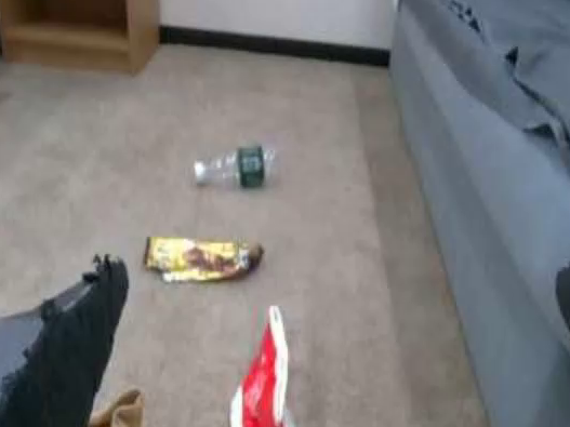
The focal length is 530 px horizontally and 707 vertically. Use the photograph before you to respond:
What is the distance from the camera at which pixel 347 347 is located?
0.810 m

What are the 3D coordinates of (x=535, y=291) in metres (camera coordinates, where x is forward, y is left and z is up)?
(0.549, -0.269, -0.062)

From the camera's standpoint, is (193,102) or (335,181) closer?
(335,181)

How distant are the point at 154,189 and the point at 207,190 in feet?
0.365

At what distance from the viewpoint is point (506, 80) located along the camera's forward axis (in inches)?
28.67

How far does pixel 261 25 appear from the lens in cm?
193.1

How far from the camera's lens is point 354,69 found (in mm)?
1910

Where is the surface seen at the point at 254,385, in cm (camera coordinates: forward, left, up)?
(67.3, 3.8, -16.8)

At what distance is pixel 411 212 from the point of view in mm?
1153

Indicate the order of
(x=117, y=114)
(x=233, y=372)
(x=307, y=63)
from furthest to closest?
(x=307, y=63) > (x=117, y=114) > (x=233, y=372)

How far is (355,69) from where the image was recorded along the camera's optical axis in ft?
6.273

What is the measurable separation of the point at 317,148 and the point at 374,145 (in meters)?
0.164

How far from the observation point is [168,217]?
41.69 inches

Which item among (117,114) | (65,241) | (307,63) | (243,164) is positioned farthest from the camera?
(307,63)

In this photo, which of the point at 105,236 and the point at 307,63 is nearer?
the point at 105,236

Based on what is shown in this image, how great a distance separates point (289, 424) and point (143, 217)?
0.511 meters

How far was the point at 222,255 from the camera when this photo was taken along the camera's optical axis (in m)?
0.933

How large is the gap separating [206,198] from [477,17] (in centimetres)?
59.1

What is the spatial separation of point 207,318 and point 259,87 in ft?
3.126

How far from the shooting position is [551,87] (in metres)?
0.693

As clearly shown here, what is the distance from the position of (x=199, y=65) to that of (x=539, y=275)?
1421 mm

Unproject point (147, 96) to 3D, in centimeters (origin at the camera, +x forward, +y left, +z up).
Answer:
(154.7, 38.8, 24.7)

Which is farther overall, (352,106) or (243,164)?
(352,106)
